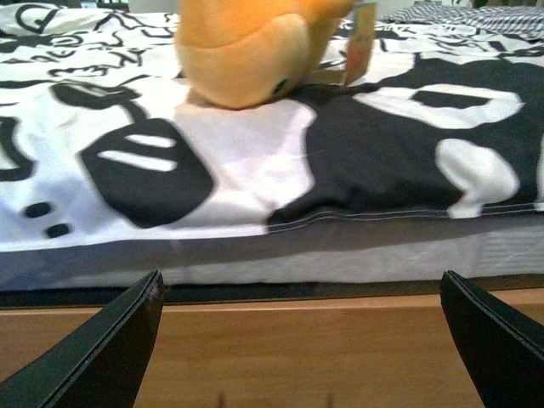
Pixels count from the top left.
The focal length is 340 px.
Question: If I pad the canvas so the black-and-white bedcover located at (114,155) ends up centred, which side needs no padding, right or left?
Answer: right

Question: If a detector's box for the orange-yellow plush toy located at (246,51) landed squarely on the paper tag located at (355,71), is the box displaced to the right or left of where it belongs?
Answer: right

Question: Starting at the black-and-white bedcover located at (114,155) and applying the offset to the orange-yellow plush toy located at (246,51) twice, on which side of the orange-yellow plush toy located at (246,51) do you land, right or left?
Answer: right

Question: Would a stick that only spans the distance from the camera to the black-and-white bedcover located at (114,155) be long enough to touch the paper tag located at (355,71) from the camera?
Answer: no

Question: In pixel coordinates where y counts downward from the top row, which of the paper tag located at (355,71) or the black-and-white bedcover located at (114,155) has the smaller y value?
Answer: the paper tag

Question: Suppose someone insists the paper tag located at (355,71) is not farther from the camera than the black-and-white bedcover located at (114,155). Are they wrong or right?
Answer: wrong

